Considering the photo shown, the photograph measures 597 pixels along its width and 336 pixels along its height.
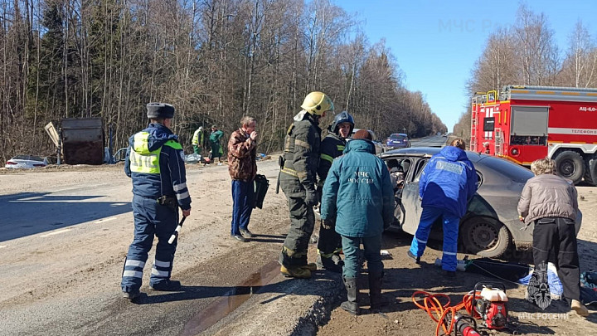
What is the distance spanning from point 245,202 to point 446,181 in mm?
3029

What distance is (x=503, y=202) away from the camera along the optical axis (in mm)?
5957

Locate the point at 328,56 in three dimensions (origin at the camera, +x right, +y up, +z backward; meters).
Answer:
(3.15, 11.65, -46.91)

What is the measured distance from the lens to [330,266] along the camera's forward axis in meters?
5.55

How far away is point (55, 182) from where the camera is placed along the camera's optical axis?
12.9 meters

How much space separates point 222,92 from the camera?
32.1 metres

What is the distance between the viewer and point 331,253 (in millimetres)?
5473

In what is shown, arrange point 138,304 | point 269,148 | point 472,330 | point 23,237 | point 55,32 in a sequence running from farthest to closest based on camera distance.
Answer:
point 269,148, point 55,32, point 23,237, point 138,304, point 472,330

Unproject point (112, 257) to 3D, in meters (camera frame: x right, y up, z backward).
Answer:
(-2.45, -1.18, -5.93)

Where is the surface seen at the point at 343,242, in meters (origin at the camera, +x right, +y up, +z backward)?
(0.44, -0.72, -4.38)

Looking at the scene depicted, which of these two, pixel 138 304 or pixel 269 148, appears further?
pixel 269 148

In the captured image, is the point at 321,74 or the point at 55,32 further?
the point at 321,74

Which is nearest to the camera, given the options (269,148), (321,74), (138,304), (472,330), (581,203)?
(472,330)

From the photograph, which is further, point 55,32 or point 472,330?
point 55,32

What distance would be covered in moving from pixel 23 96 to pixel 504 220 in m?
29.5

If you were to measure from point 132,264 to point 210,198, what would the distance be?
21.2 ft

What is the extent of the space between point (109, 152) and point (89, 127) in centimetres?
189

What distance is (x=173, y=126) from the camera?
28312 mm

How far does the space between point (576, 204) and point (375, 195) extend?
2302mm

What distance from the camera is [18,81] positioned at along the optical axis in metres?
27.5

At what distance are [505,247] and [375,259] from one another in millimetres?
2580

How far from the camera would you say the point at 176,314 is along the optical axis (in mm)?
4191

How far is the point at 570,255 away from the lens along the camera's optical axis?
4.62m
